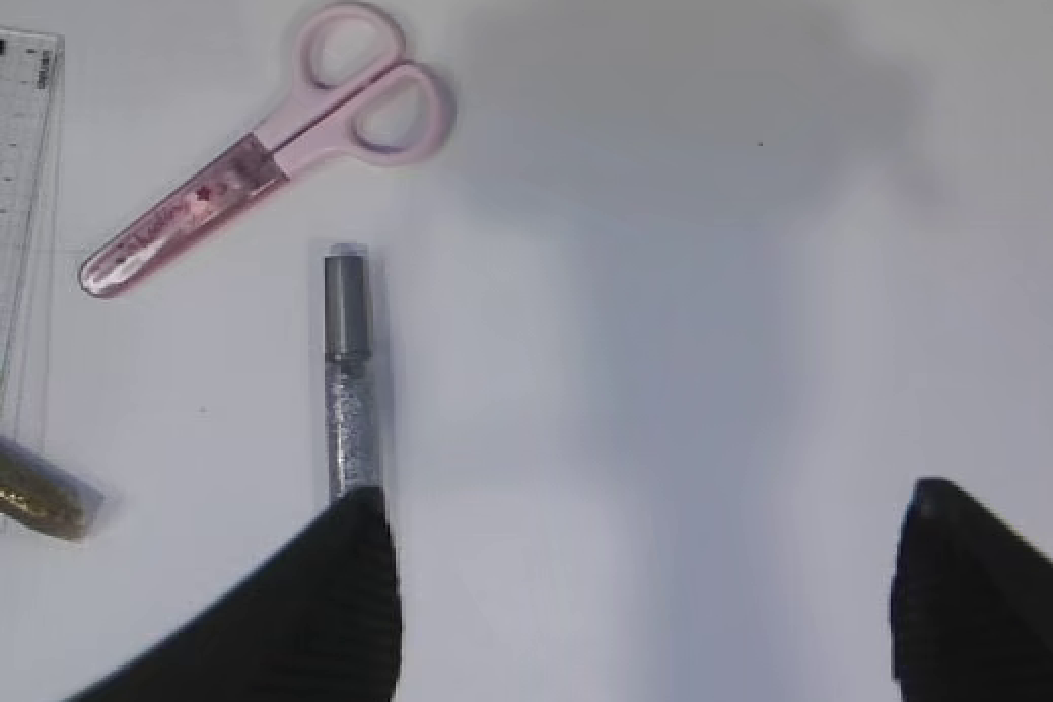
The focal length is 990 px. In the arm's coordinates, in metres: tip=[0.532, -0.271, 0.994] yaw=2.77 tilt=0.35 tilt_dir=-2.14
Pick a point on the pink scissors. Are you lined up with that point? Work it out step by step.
Pink scissors: at (313, 128)
Where the gripper would land: (588, 328)
Gap right in the picture ≈ -0.085 m
Gap up in the picture ≈ 0.064 m
Picture right, in the arm's axes = (cos(yaw), sin(yaw)) = (cos(2.77), sin(2.77)) = (-0.932, 0.363)
Picture up, in the arm's axes = (-sin(yaw), cos(yaw)) = (-0.363, -0.932)
Move = gap right × picture right + gap up × picture up = -0.085 × (-0.932, 0.363) + 0.064 × (-0.363, -0.932) = (0.056, -0.091) m
New position = tip + move = (0.532, -0.271) + (0.056, -0.091) = (0.588, -0.362) m
Distance to move = √(0.056² + (-0.091)²) = 0.107 m
Lined up (within 0.02 m)? 0.107 ≥ 0.02, so no
